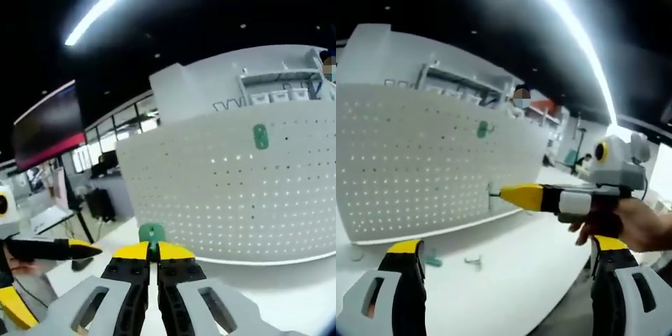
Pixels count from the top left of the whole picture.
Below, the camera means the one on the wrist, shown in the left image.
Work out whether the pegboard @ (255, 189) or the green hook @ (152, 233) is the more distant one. Farther: the pegboard
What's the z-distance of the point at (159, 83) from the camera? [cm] 268.6 centimetres, roughly.
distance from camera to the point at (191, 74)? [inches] It's 98.9 inches away.
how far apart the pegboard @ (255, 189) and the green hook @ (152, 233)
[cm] Roughly 23.2 centimetres.
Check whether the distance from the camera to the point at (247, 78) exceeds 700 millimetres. yes
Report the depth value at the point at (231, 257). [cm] Depth: 31.4 centimetres.
